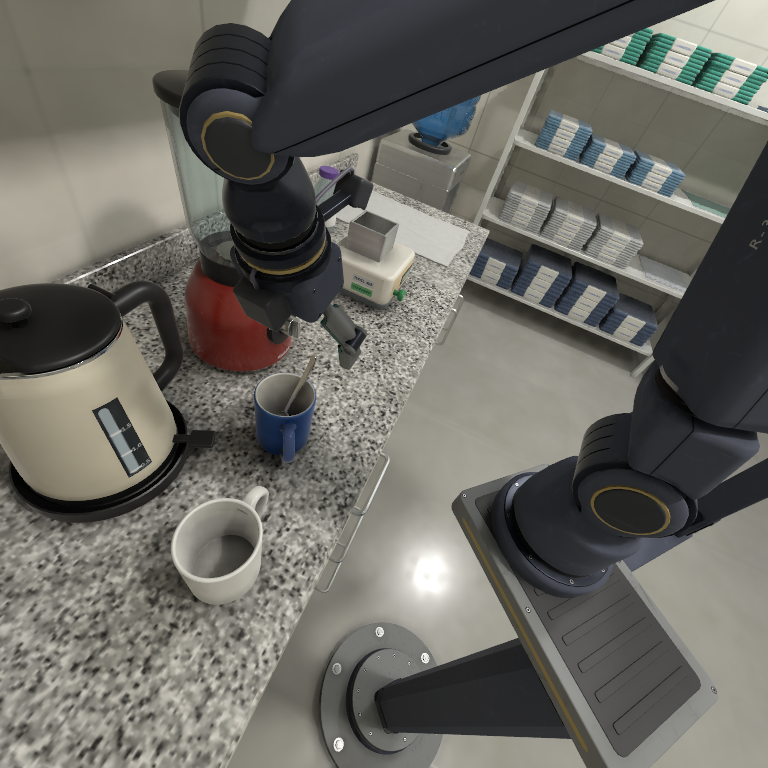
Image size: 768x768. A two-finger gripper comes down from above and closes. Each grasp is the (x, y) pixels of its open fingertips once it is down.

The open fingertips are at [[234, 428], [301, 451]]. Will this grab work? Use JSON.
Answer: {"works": false, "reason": "off_balance"}

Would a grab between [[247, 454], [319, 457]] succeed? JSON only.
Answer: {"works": false, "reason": "off_balance"}

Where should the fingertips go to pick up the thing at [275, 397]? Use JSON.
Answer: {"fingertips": [[249, 418], [318, 418]]}

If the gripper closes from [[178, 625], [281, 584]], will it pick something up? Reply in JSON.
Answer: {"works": false, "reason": "slips"}

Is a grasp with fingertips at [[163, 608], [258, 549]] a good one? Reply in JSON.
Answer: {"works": false, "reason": "finger_hits_object"}

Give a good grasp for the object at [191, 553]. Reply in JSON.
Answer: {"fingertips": [[181, 586], [265, 551]]}

